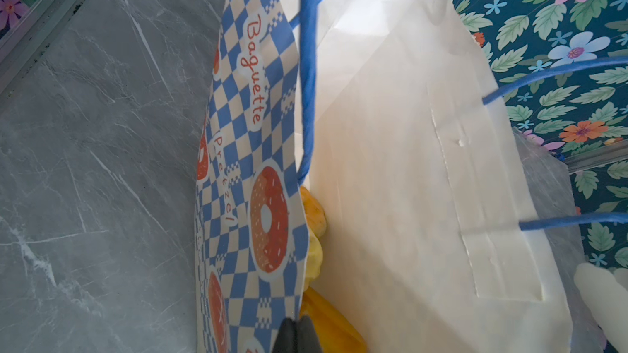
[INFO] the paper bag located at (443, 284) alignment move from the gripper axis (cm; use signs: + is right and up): [10.1, -6.3]
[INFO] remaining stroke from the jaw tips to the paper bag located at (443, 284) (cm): 7.7
